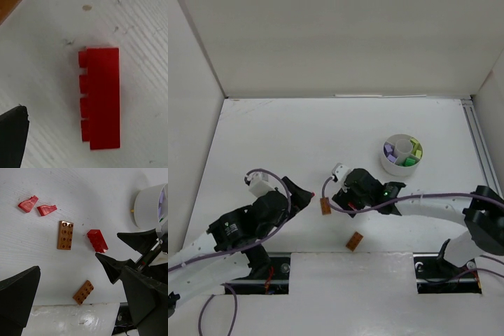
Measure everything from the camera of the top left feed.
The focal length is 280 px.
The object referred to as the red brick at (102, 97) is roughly 2.5 inches long.
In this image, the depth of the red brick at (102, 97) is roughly 6.7 inches.
